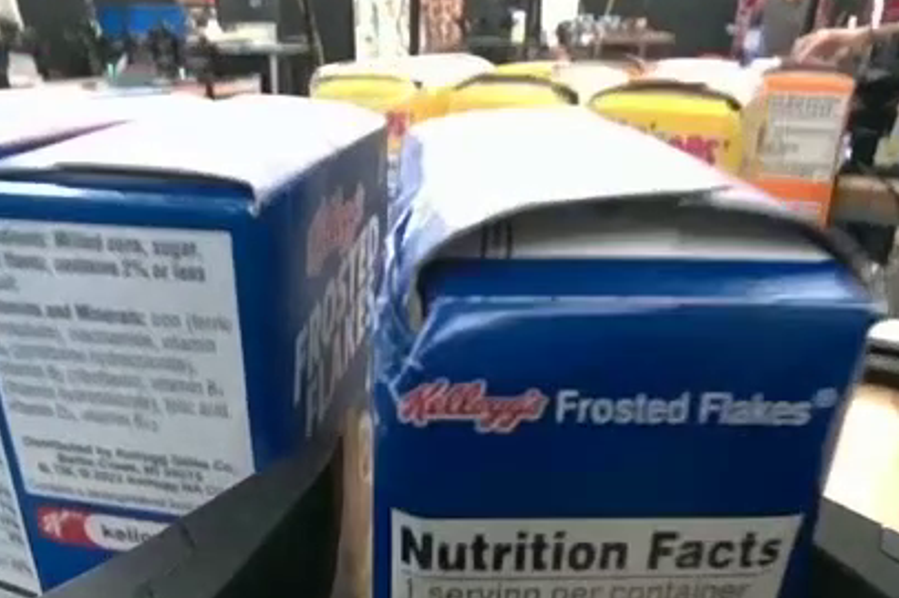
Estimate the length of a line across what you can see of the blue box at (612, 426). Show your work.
True size: about 3.9 cm
Edge pixels: (375, 419), (834, 434)
Size in pixels = sqrt((834 - 375)^2 + (434 - 419)^2) = 459 px
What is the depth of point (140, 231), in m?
0.09
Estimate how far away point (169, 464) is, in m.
0.10
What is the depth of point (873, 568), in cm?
6.5
